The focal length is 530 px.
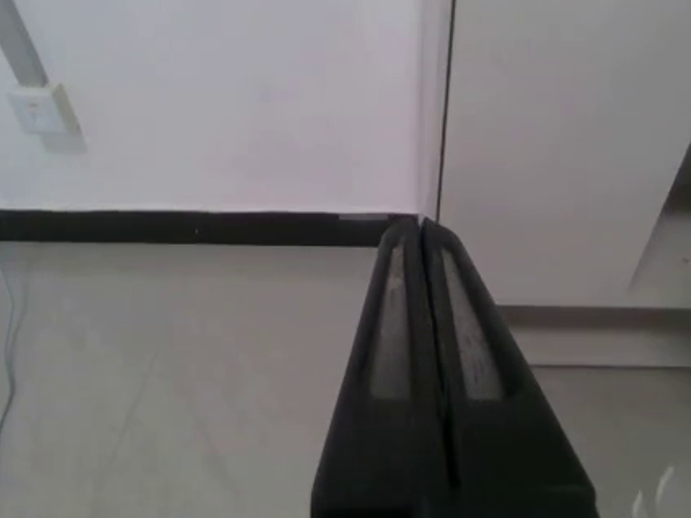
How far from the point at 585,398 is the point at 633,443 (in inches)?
2.77

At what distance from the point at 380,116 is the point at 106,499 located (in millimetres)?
544

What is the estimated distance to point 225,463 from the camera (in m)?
0.602

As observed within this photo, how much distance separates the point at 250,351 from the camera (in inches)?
27.48

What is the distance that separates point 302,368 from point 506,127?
1.290 feet

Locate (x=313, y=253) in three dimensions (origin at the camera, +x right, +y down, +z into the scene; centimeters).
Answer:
(-4.6, -0.9, 79.7)

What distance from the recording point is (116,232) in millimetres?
817

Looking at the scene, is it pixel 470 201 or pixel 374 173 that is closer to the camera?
pixel 470 201

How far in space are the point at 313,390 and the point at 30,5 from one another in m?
0.560

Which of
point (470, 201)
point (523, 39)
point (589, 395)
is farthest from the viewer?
point (589, 395)

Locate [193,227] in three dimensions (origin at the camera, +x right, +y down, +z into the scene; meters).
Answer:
(-0.224, -0.048, 0.803)

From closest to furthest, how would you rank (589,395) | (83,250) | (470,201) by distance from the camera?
(470,201), (589,395), (83,250)

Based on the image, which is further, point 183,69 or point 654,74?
point 183,69

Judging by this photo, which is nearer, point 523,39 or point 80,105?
point 523,39

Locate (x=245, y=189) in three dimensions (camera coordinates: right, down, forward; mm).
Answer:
(-141, -99, 766)

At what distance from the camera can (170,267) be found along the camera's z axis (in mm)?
795

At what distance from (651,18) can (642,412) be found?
1.502 feet

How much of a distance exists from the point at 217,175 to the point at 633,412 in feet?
2.031

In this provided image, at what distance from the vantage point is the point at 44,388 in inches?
26.82

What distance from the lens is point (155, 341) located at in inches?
28.18

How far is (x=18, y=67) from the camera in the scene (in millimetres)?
668

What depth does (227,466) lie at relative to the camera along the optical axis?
59.9cm

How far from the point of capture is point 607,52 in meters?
0.391
